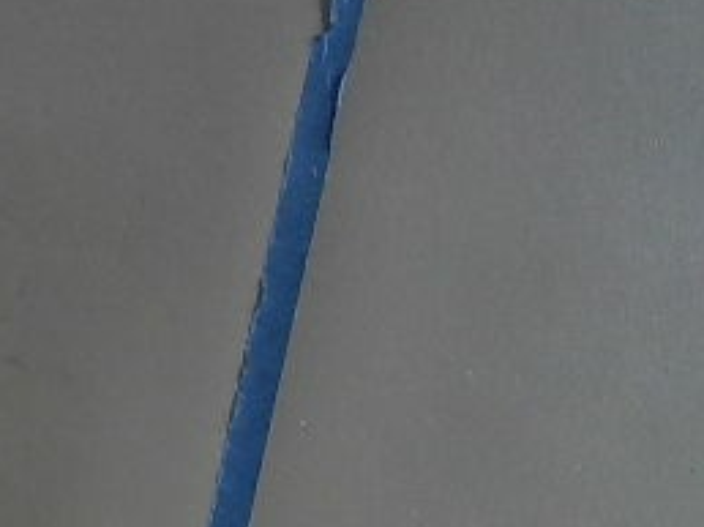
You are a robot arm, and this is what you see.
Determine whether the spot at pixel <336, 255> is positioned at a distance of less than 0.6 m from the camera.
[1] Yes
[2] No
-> 1
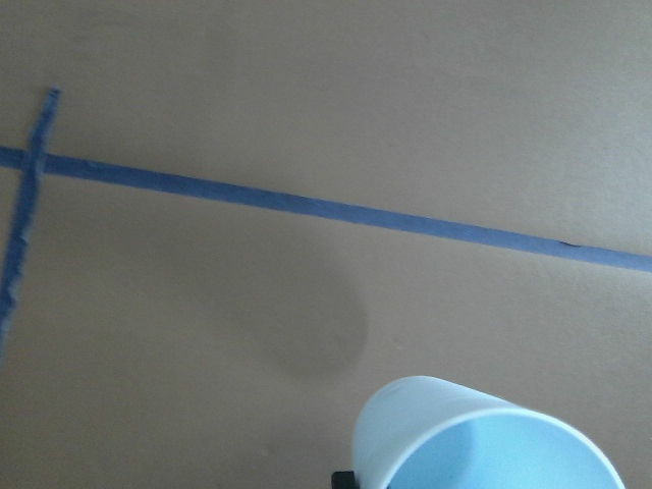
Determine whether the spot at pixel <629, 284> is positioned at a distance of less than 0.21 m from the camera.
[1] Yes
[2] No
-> 2
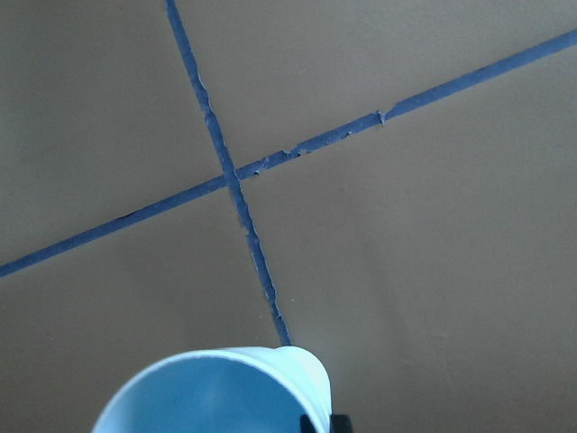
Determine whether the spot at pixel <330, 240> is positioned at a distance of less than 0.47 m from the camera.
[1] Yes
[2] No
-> 1
